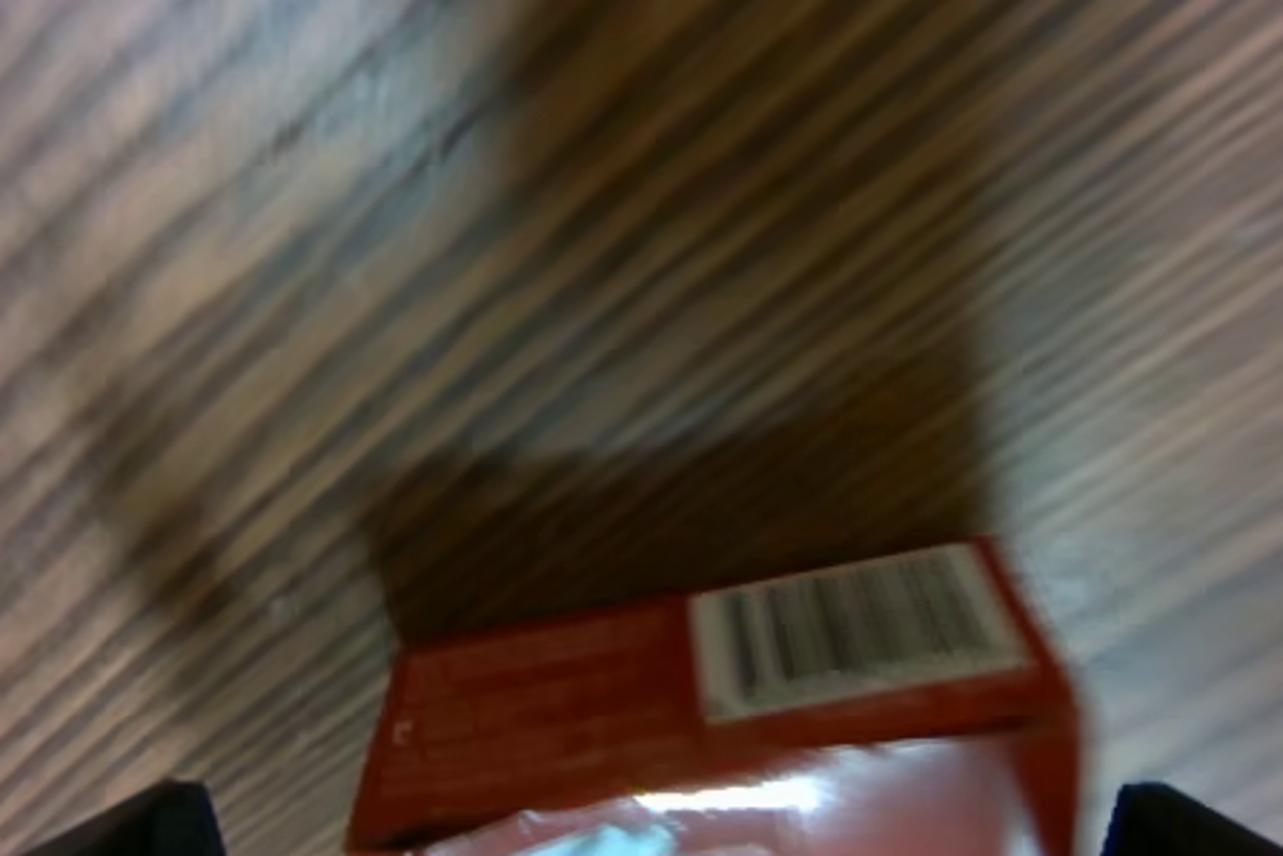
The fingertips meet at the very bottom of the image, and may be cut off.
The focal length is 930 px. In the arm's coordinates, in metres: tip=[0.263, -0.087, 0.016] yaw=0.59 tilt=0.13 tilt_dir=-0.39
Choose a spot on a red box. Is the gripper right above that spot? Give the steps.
Red box: at (717, 803)
Going straight down, the gripper lands at: (645, 835)
Error right in the image ≈ 0.005 m
Error up in the image ≈ 0.010 m
Image right, in the arm's axes = (cos(yaw), sin(yaw)) = (cos(0.59), sin(0.59)) = (0.831, 0.556)
Image up, in the arm's axes = (-sin(yaw), cos(yaw)) = (-0.556, 0.831)
Move = error right × image right + error up × image up = 0.005 × (0.831, 0.556) + 0.010 × (-0.556, 0.831) = (-0.001, 0.011) m
Goal = tip + move = (0.263, -0.087) + (-0.001, 0.011) = (0.262, -0.076) m
Length of the move = √((-0.001)² + 0.011²) = 0.011 m
Lined up (within 0.02 m)? 0.011 < 0.02, so yes
